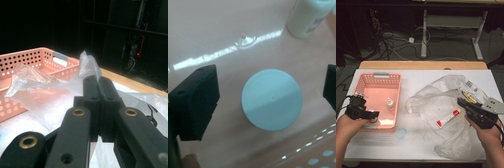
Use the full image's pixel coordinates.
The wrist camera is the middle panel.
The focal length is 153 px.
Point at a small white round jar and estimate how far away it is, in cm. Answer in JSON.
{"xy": [271, 99], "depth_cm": 9.9}
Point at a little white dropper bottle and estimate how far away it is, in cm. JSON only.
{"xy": [310, 17], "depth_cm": 13.4}
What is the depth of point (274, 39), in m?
0.166
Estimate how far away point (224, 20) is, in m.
0.163
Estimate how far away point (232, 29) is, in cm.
16.2
